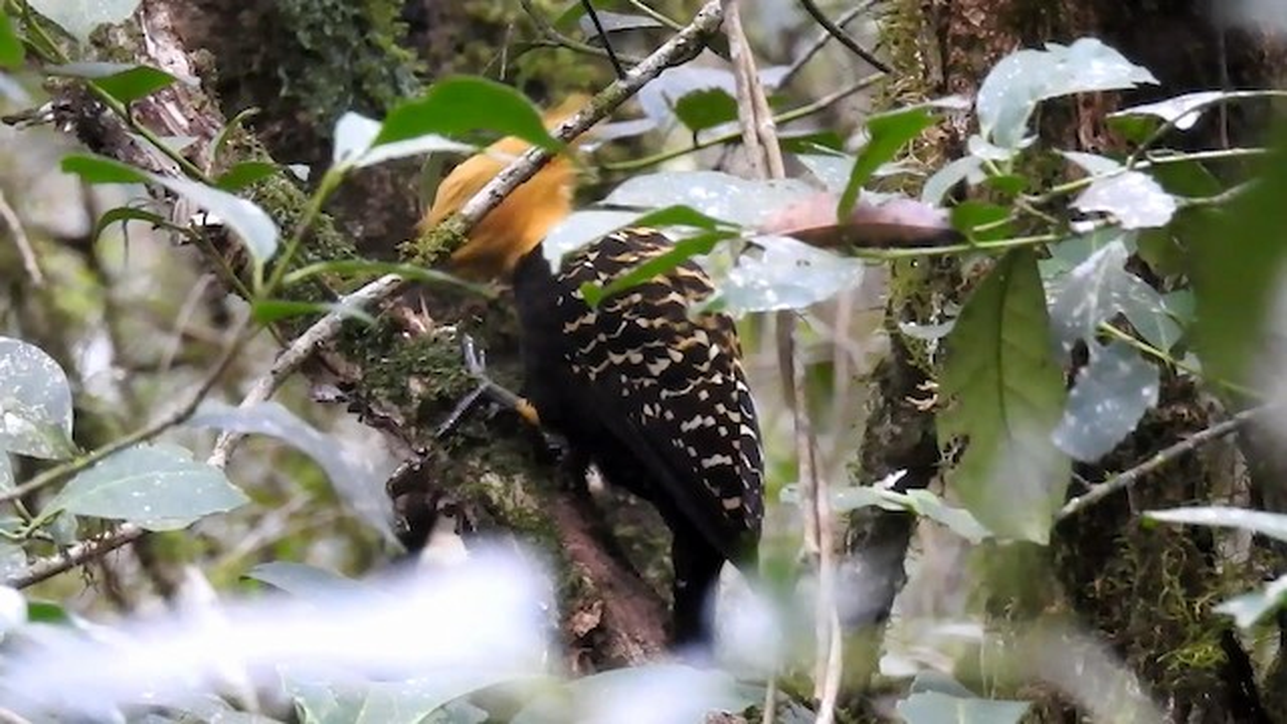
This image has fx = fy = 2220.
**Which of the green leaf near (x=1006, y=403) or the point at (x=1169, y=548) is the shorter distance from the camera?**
The green leaf near (x=1006, y=403).

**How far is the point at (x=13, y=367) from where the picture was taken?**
100.6 cm.

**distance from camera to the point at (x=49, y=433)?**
98.7 cm.

